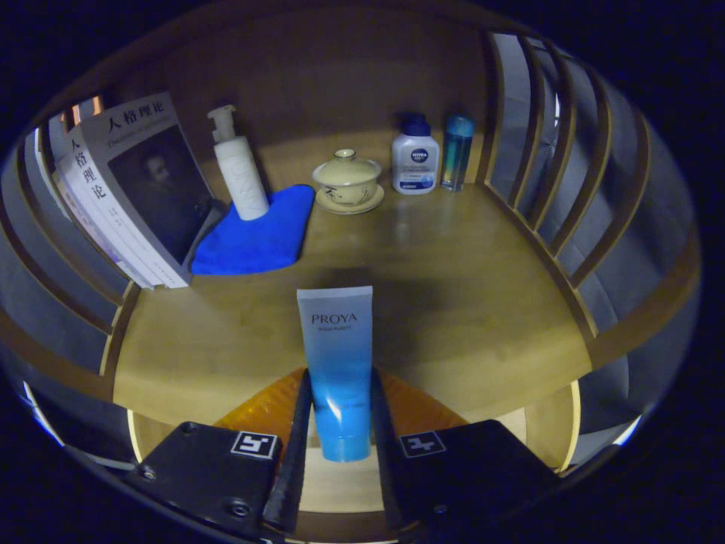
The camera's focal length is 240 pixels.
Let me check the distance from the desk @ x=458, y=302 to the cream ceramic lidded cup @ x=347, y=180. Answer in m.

~0.192 meters

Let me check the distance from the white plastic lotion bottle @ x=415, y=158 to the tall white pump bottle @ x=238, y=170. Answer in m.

~0.226 meters

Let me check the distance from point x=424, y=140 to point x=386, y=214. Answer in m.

~0.129 meters

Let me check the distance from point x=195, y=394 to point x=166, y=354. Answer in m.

~0.066 meters

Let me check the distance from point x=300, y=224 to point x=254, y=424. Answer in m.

~0.254 meters

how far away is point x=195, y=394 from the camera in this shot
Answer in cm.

~15.3 centimeters

